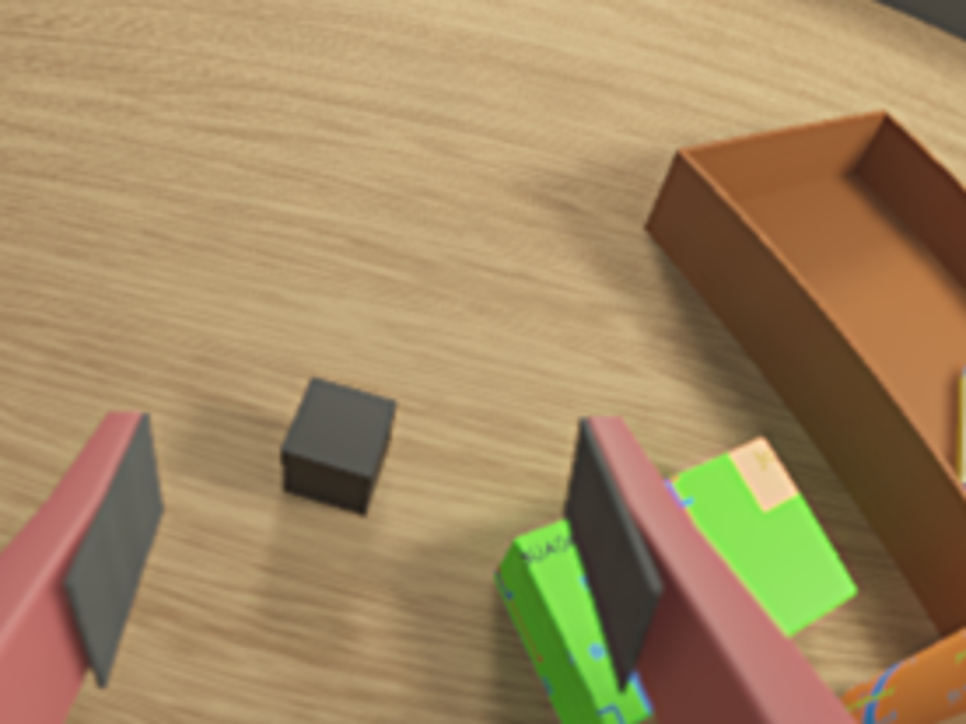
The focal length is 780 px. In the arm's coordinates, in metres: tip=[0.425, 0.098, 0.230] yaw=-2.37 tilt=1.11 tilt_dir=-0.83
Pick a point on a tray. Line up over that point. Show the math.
Tray: at (922, 330)
Going straight down, the gripper lands at: (337, 670)
Gap right in the image ≈ 0.290 m
Gap up in the image ≈ 0.148 m
Image right, in the arm's axes = (cos(yaw), sin(yaw)) = (cos(-2.37), sin(-2.37)) = (-0.717, -0.697)
Image up, in the arm's axes = (-sin(yaw), cos(yaw)) = (0.697, -0.717)
Move = gap right * image right + gap up * image up = 0.290 * (-0.717, -0.697) + 0.148 * (0.697, -0.717) = (-0.105, -0.308) m
New position = tip + move = (0.425, 0.098) + (-0.105, -0.308) = (0.320, -0.210) m
Length of the move = sqrt((-0.105)^2 + (-0.308)^2) = 0.325 m
Lined up before moving (within 0.02 m)? 0.325 >= 0.02, so no
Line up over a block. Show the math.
Block: at (337, 445)
Going straight down, the gripper lands at: (337, 670)
Gap right in the image ≈ -0.003 m
Gap up in the image ≈ 0.063 m
Image right, in the arm's axes = (cos(yaw), sin(yaw)) = (cos(-2.37), sin(-2.37)) = (-0.717, -0.697)
Image up, in the arm's axes = (-sin(yaw), cos(yaw)) = (0.697, -0.717)
Move = gap right * image right + gap up * image up = -0.003 * (-0.717, -0.697) + 0.063 * (0.697, -0.717) = (0.046, -0.043) m
New position = tip + move = (0.425, 0.098) + (0.046, -0.043) = (0.471, 0.055) m
Length of the move = sqrt(0.046^2 + (-0.043)^2) = 0.063 m
Lined up before moving (within 0.02 m)? 0.063 >= 0.02, so no
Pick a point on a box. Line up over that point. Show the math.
Box: at (740, 526)
Going straight down, the gripper lands at: (337, 670)
Gap right in the image ≈ 0.127 m
Gap up in the image ≈ 0.034 m
Image right, in the arm's axes = (cos(yaw), sin(yaw)) = (cos(-2.37), sin(-2.37)) = (-0.717, -0.697)
Image up, in the arm's axes = (-sin(yaw), cos(yaw)) = (0.697, -0.717)
Move = gap right * image right + gap up * image up = 0.127 * (-0.717, -0.697) + 0.034 * (0.697, -0.717) = (-0.067, -0.113) m
New position = tip + move = (0.425, 0.098) + (-0.067, -0.113) = (0.358, -0.015) m
Length of the move = sqrt((-0.067)^2 + (-0.113)^2) = 0.131 m
Lined up before moving (within 0.02 m)? 0.131 >= 0.02, so no
